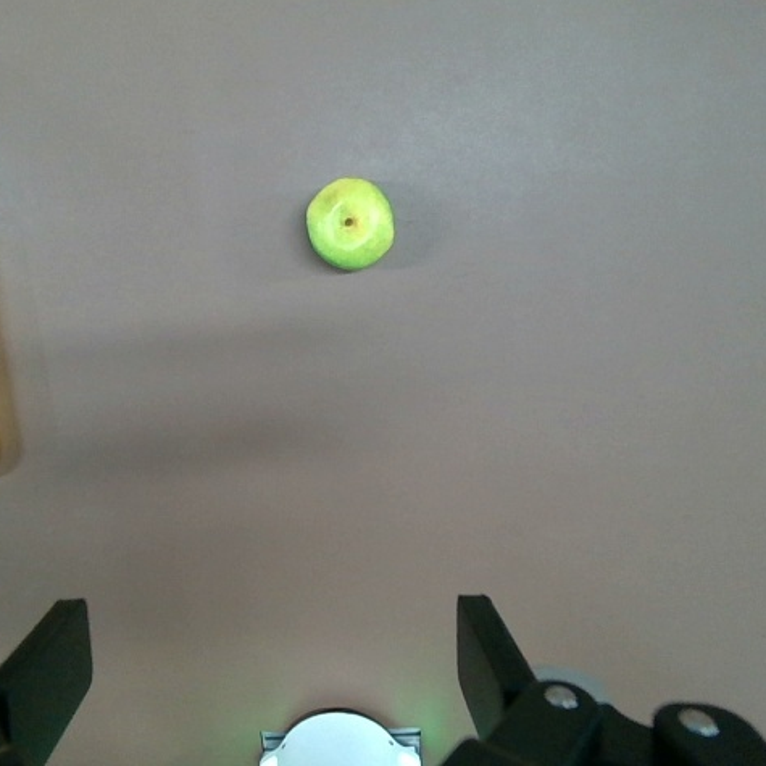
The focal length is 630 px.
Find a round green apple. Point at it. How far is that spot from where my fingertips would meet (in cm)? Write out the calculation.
Where the fingertips would meet: pixel (273, 608), depth: about 16.4 cm
Round green apple: pixel (349, 213), depth: about 52.8 cm
Ahead = object depth - fingertip depth = 52.8 - 16.4 = 36.4 cm
Right of the fingertips: about 4.0 cm
Down from the fingertips: about -20.2 cm
Straight-line distance = sqrt(ahead^2 + right^2 + down^2) = sqrt(36.4^2 + 4.0^2 + (-20.2)^2) = 41.8 cm
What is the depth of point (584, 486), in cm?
64.3
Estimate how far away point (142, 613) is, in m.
0.705
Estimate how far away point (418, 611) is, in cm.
68.7
